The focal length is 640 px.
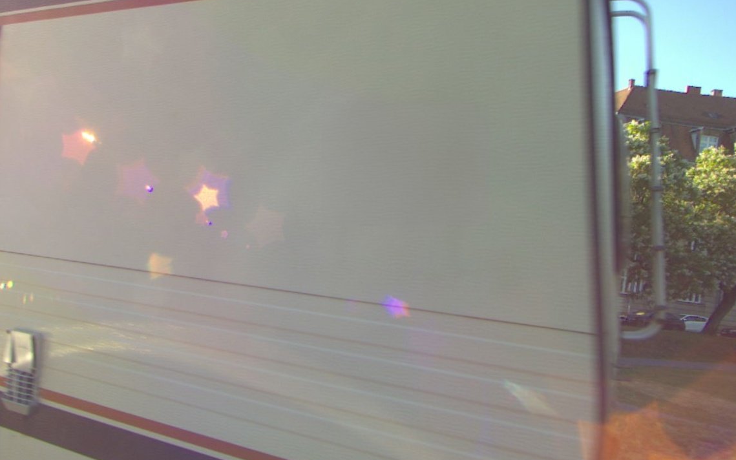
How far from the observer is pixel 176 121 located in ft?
5.17

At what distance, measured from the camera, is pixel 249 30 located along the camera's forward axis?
145 cm

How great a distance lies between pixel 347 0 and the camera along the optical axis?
4.15 feet

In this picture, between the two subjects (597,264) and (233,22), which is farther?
(233,22)

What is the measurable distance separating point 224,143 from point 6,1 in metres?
1.12

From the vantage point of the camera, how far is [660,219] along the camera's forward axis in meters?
3.00

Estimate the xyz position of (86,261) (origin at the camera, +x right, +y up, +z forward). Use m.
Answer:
(-0.82, -0.09, 1.77)

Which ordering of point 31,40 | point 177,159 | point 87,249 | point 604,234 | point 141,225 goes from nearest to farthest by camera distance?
point 604,234
point 177,159
point 141,225
point 87,249
point 31,40

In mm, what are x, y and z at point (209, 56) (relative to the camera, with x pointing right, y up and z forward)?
(-387, 406, 1530)

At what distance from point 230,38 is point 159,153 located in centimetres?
34

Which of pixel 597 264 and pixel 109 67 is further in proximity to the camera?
pixel 109 67

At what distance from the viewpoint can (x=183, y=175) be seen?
1.69 metres

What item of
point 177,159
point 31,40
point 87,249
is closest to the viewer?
point 177,159

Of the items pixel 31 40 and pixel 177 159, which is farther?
pixel 31 40

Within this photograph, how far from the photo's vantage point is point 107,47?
1785mm

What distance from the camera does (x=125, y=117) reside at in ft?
5.76

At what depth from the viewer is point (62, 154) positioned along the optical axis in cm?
184

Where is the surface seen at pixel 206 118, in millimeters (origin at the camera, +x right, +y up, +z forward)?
(-399, 264, 1542)

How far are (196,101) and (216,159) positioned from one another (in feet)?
0.54

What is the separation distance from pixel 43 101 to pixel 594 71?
5.09 feet

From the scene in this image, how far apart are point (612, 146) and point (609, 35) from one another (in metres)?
0.21

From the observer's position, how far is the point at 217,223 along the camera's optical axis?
1515 millimetres

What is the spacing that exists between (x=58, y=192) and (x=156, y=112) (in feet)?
1.40
